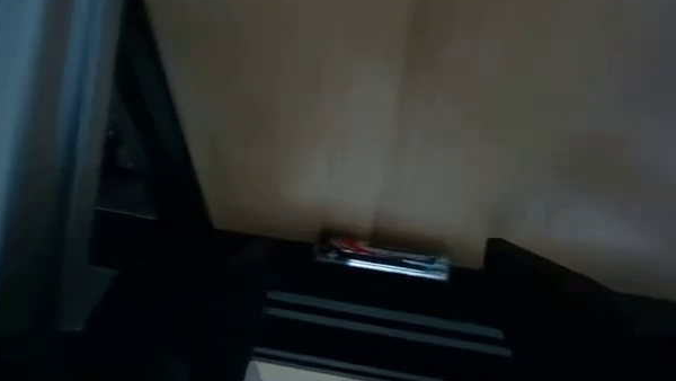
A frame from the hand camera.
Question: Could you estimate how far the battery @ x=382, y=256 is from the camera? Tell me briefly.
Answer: Along the camera's viewing axis, the battery @ x=382, y=256 is 12.4 cm out.

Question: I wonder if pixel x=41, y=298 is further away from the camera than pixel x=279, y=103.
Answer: No.

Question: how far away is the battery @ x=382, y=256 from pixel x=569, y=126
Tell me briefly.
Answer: A straight line from pixel x=569, y=126 to the battery @ x=382, y=256 would be 6.7 cm long.

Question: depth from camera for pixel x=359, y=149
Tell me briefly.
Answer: From the viewpoint of this photo, pixel x=359, y=149 is 9.8 cm away.

